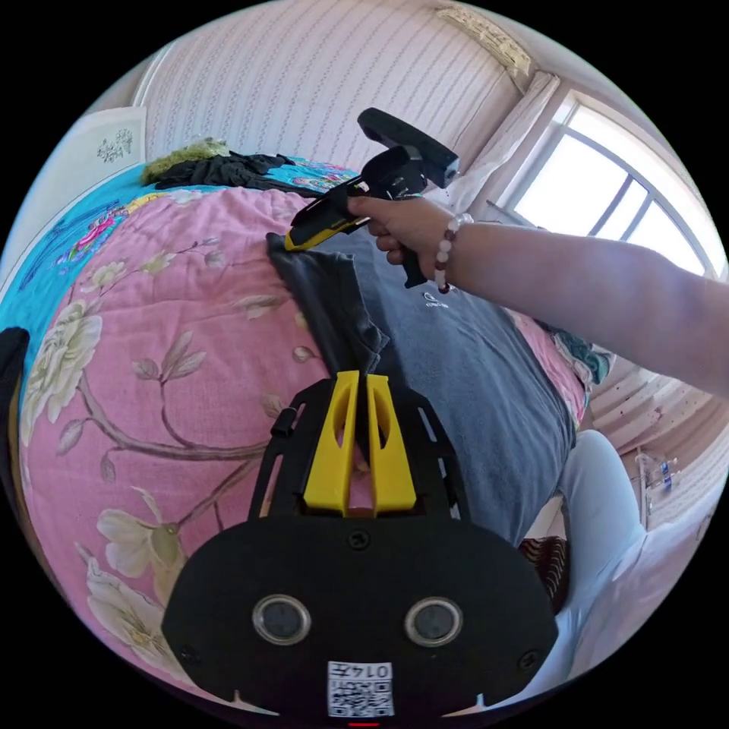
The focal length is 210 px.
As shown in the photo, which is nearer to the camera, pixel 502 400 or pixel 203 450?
pixel 203 450

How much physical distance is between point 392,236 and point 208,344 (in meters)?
0.199

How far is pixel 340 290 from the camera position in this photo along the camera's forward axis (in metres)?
0.226

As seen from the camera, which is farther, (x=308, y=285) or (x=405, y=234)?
(x=308, y=285)

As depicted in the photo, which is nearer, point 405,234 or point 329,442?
point 329,442

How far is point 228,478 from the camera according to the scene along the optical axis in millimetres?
105

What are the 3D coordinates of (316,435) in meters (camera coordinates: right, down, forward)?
(-0.020, 0.025, 0.080)

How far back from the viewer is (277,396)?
0.148 meters

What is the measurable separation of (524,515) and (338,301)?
0.328 metres

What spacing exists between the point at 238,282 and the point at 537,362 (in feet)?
1.823

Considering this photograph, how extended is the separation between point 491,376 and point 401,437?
0.253 meters

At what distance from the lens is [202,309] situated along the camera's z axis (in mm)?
164

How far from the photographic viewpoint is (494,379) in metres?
0.273

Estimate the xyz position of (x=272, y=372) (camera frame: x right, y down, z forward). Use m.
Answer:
(-0.074, 0.001, 0.156)

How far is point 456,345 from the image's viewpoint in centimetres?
27.4

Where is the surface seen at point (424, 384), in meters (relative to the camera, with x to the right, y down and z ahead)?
(0.056, 0.013, 0.205)

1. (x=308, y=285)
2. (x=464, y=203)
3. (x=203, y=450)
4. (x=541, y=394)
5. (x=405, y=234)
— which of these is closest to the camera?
(x=203, y=450)

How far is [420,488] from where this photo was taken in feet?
0.207

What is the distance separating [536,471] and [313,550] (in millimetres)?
308

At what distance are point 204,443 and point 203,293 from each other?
0.516 feet

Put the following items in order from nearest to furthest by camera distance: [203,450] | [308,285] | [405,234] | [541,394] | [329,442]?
1. [329,442]
2. [203,450]
3. [405,234]
4. [308,285]
5. [541,394]

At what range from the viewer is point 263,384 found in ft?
0.486

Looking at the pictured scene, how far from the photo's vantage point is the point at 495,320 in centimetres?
40.4
